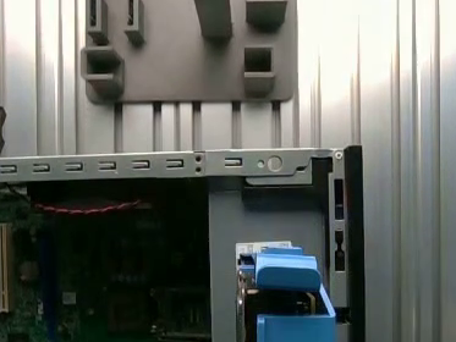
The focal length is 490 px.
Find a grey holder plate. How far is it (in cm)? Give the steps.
Location: (177, 65)
Edge pixels: (93, 20), (295, 20)
Size in the image = 295 - 93 = 202 px
Physical size ≈ 19.4 cm
Distance = focal length × physical size / size in the image = 490 × 19.4 / 202 = 47.1 cm
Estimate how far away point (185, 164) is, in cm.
31.1
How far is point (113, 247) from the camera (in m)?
0.47
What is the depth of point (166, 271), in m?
0.47
